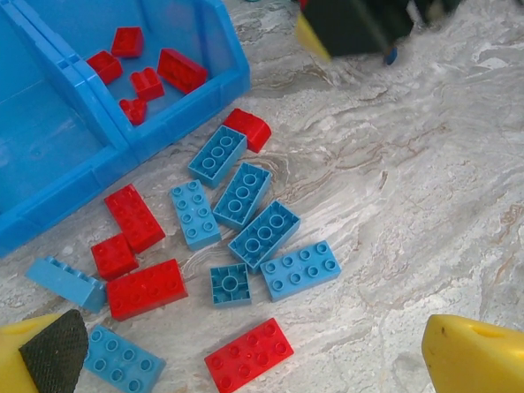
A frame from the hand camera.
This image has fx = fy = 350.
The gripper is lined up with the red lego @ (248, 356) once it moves zero millimetres to the left and one hundred forty-nine millimetres down.
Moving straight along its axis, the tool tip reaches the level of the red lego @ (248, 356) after one hundred twenty millimetres.
